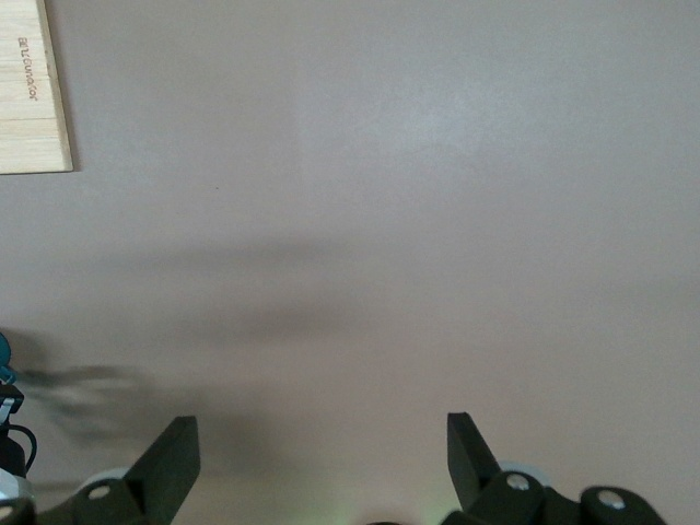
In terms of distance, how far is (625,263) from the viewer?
554mm

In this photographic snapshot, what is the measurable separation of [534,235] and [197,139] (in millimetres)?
450

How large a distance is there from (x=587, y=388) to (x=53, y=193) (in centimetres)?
77.5

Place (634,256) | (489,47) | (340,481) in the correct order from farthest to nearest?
(340,481)
(634,256)
(489,47)

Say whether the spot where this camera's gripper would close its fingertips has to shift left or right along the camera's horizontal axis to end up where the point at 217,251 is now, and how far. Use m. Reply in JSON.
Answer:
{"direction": "left", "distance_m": 0.169}

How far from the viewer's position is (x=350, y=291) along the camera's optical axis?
57.1 cm

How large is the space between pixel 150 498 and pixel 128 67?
1.807ft

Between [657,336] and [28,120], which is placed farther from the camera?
[657,336]

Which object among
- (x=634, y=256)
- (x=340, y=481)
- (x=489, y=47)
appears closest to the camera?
(x=489, y=47)

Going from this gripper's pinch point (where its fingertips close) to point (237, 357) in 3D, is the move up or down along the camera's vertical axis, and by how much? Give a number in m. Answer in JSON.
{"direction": "down", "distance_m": 0.071}

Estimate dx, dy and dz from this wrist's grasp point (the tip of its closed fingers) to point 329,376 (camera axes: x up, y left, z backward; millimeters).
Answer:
(-99, 21, -434)

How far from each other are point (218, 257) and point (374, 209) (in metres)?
0.217

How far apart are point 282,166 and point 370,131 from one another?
11.9 cm

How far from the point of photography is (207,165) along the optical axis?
1.770 feet

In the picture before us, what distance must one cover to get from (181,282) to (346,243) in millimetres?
231

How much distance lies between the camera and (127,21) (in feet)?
1.655

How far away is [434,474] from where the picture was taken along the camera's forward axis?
628mm

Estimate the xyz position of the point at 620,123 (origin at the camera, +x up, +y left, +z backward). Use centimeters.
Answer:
(17.4, -33.1, -51.7)

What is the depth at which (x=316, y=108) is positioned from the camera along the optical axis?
52.2 cm

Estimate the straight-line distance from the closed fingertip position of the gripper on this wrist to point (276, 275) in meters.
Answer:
0.417

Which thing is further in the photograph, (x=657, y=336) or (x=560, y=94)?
(x=657, y=336)

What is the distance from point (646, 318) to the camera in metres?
0.570

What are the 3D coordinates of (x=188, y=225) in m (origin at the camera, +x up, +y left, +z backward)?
(0.051, 0.216, -0.556)

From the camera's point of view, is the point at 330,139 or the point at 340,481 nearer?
the point at 330,139

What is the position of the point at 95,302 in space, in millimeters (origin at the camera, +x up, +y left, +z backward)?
(-53, 356, -581)

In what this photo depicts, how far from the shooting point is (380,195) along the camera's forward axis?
0.543 metres

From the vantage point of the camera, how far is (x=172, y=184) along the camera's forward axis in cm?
54.5
